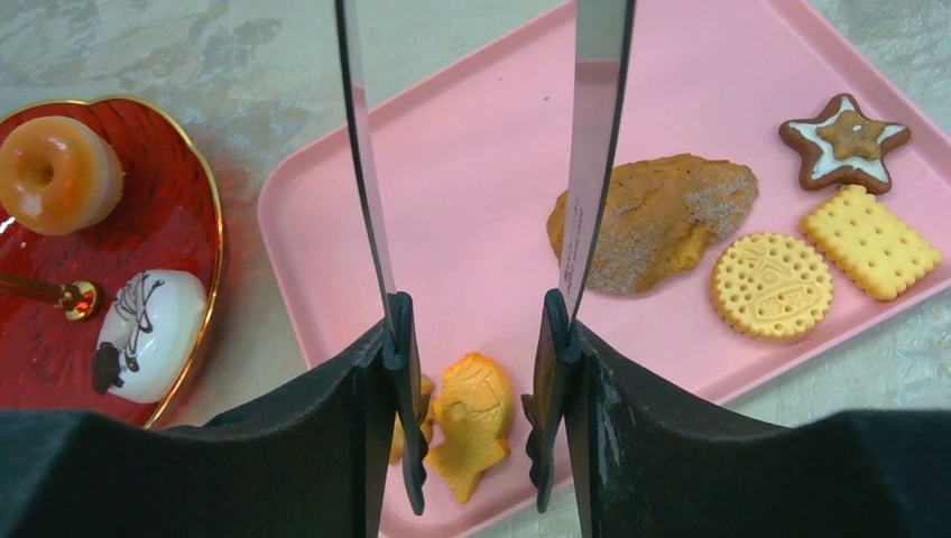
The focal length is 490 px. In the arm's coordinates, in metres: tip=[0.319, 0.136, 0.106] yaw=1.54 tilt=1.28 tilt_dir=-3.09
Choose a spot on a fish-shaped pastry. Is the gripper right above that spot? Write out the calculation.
Fish-shaped pastry: at (473, 406)
Where the gripper would land: (527, 374)
Offset right in the picture ≈ -0.022 m
Offset up in the picture ≈ -0.016 m
Picture right, in the arm's axes = (cos(yaw), sin(yaw)) = (cos(1.54), sin(1.54)) = (0.031, 1.000)
Picture up, in the arm's axes = (-sin(yaw), cos(yaw)) = (-1.000, 0.031)
Move = offset right · picture right + offset up · picture up = -0.022 · (0.031, 1.000) + (-0.016) · (-1.000, 0.031) = (0.015, -0.022) m
Goal = tip + move = (0.319, 0.136) + (0.015, -0.022) = (0.334, 0.114) m
Length of the move = √(0.015² + (-0.022)²) = 0.027 m
Lined up (within 0.02 m)? 0.027 ≥ 0.02, so no
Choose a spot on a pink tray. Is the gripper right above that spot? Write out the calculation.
Pink tray: at (741, 62)
Where the gripper would land: (527, 374)
Offset right in the picture ≈ 0.119 m
Offset up in the picture ≈ 0.155 m
Picture right, in the arm's axes = (cos(yaw), sin(yaw)) = (cos(1.54), sin(1.54)) = (0.031, 1.000)
Picture up, in the arm's axes = (-sin(yaw), cos(yaw)) = (-1.000, 0.031)
Move = offset right · picture right + offset up · picture up = 0.119 · (0.031, 1.000) + 0.155 · (-1.000, 0.031) = (-0.151, 0.124) m
Goal = tip + move = (0.319, 0.136) + (-0.151, 0.124) = (0.168, 0.260) m
Length of the move = √((-0.151)² + 0.124²) = 0.195 m
Lined up (within 0.02 m)? 0.195 ≥ 0.02, so no
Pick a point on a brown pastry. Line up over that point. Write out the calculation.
Brown pastry: at (682, 196)
Where the gripper would land: (527, 374)
Offset right in the picture ≈ 0.077 m
Offset up in the picture ≈ 0.072 m
Picture right, in the arm's axes = (cos(yaw), sin(yaw)) = (cos(1.54), sin(1.54)) = (0.031, 1.000)
Picture up, in the arm's axes = (-sin(yaw), cos(yaw)) = (-1.000, 0.031)
Move = offset right · picture right + offset up · picture up = 0.077 · (0.031, 1.000) + 0.072 · (-1.000, 0.031) = (-0.070, 0.079) m
Goal = tip + move = (0.319, 0.136) + (-0.070, 0.079) = (0.249, 0.215) m
Length of the move = √((-0.070)² + 0.079²) = 0.106 m
Already lined up (within 0.02 m)? 0.106 ≥ 0.02, so no
